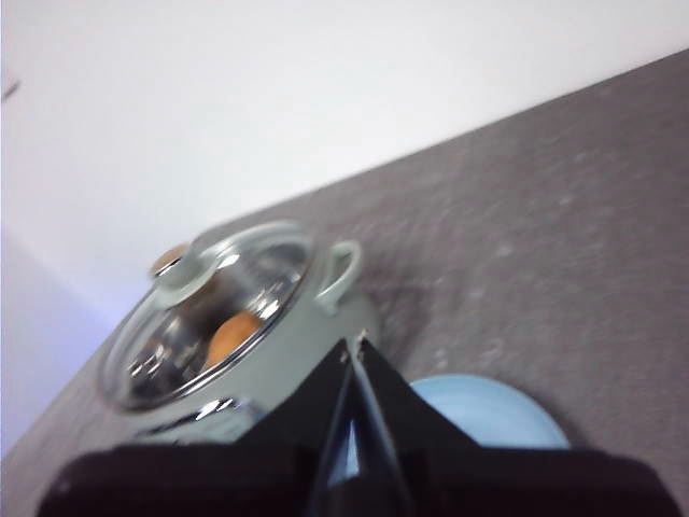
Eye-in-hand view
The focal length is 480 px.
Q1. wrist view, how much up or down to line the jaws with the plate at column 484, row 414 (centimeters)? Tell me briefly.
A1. Should be 17 centimetres down.

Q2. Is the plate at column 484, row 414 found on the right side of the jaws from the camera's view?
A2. yes

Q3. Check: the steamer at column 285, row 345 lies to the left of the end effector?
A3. yes

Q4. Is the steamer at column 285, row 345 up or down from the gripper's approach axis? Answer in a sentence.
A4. You'd move down.

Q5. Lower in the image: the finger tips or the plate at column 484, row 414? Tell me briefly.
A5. The plate at column 484, row 414 is lower in the image.

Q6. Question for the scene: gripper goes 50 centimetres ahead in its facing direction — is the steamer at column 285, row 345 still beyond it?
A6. no

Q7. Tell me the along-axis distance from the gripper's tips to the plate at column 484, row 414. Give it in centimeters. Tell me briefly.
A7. Still 18 centimetres.

